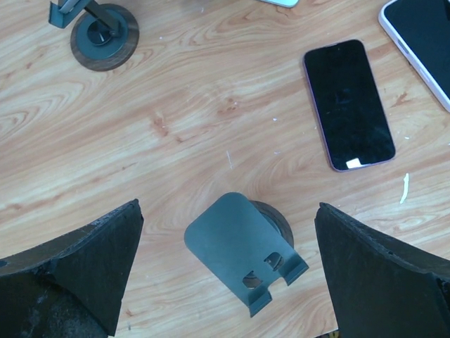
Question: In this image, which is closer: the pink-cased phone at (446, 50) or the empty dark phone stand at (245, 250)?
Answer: Of the two, the pink-cased phone at (446, 50) and the empty dark phone stand at (245, 250), the one nearest the camera is the empty dark phone stand.

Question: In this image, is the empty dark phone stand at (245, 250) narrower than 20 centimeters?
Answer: Yep.

